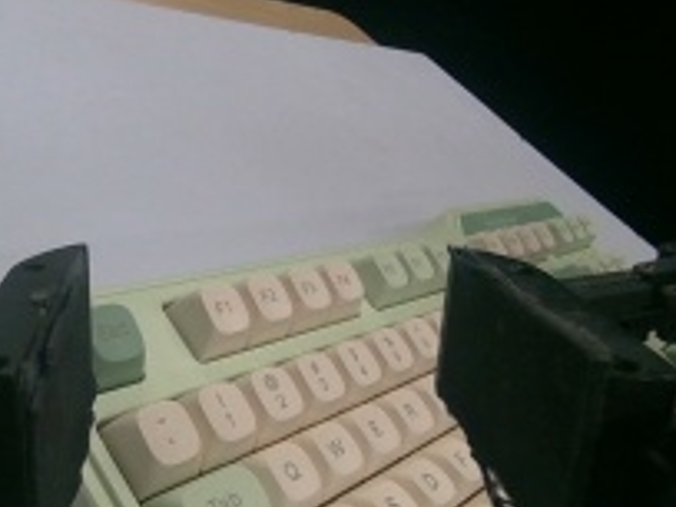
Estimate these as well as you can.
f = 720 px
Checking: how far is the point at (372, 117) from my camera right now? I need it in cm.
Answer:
49.8cm
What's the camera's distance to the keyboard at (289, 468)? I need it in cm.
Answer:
16.8cm
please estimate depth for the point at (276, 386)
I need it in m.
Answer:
0.183m
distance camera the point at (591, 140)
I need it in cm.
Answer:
103.8cm
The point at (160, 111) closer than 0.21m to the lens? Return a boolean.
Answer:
False
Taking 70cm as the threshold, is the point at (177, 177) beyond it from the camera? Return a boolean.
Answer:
False
